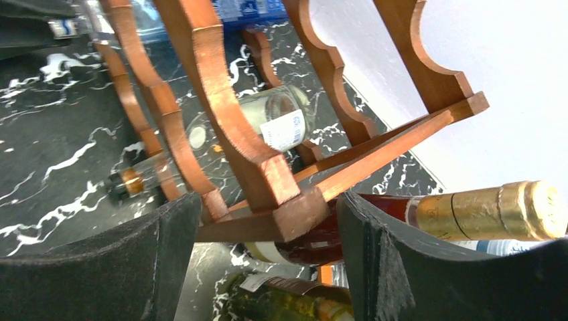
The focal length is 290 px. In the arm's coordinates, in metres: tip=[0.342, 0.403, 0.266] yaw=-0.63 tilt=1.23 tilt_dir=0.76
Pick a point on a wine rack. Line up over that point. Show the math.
Wine rack: pixel (268, 187)
Where the gripper would land: (269, 197)
Error right in the image ≈ -0.008 m
Error up in the image ≈ 0.001 m
Image right, in the arm's axes = (cos(yaw), sin(yaw)) = (cos(-0.63), sin(-0.63)) = (0.808, -0.589)
Image up, in the arm's axes = (-sin(yaw), cos(yaw)) = (0.589, 0.808)
Move = error right × image right + error up × image up = -0.008 × (0.808, -0.589) + 0.001 × (0.589, 0.808) = (-0.006, 0.006) m
Goal = tip + move = (0.342, 0.403) + (-0.006, 0.006) = (0.336, 0.409) m
Distance to move = √((-0.006)² + 0.006²) = 0.008 m
Lined up to begin with (within 0.02 m)? 0.008 < 0.02, so yes
